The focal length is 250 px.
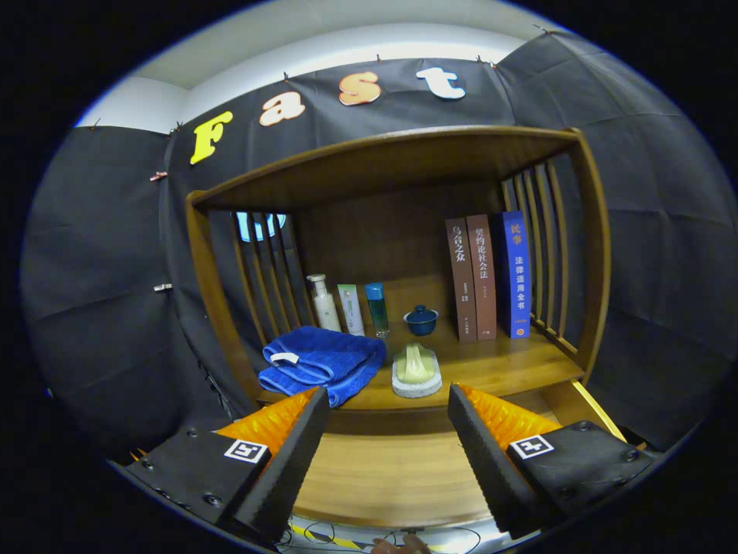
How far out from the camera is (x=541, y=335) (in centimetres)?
39.0

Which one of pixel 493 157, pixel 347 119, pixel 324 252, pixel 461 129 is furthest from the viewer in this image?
pixel 347 119

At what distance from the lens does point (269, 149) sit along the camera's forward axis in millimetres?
978

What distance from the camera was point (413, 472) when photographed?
26.3 centimetres

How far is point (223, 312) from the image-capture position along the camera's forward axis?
0.339 m

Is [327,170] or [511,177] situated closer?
[327,170]

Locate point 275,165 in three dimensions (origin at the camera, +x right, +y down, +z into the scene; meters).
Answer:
(-0.110, -0.149, 0.252)

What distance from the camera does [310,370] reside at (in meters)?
0.368

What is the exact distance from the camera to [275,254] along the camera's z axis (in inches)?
21.39

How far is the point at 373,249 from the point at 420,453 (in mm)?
509

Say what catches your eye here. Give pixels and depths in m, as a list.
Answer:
- open drawer (390, 469): 0.276 m

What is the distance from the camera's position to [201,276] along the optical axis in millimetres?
312

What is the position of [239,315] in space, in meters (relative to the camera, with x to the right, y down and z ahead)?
(-0.640, 0.210, 1.110)

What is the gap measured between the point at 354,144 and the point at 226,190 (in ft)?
0.595

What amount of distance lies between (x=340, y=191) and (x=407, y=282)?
29.3 centimetres

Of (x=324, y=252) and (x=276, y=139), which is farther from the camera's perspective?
(x=276, y=139)

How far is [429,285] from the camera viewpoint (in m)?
0.600

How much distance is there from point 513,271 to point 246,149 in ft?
4.126
